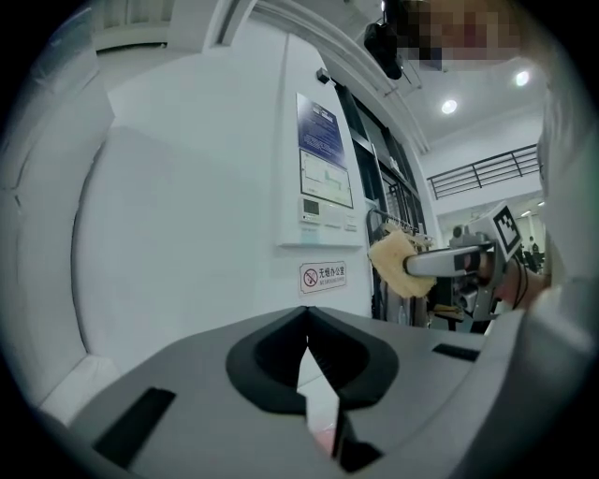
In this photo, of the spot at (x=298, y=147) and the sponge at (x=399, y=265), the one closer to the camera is the sponge at (x=399, y=265).
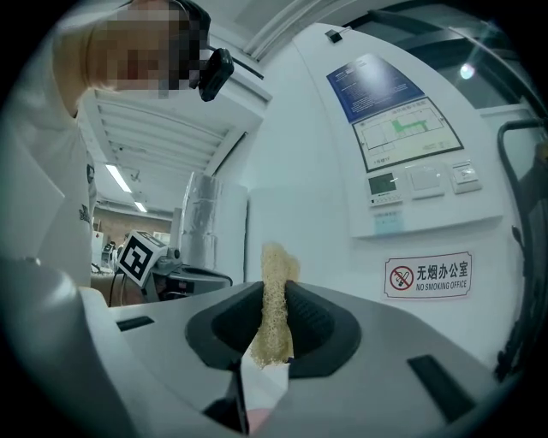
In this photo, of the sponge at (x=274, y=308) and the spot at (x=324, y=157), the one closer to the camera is the sponge at (x=274, y=308).
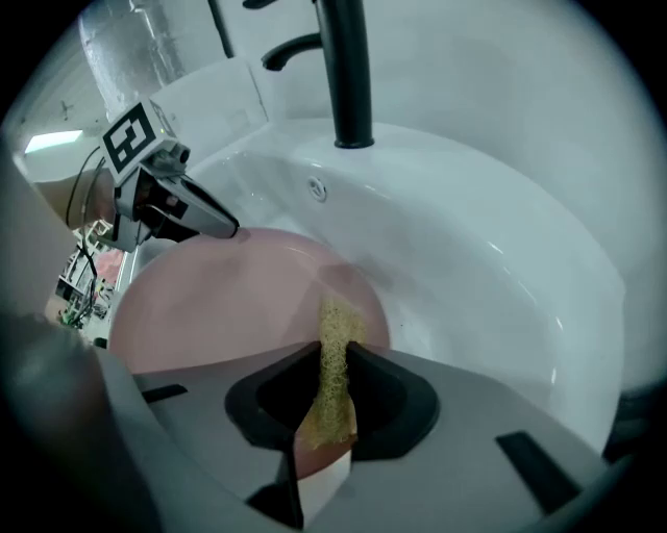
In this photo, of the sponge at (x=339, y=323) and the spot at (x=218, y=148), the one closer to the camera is the sponge at (x=339, y=323).
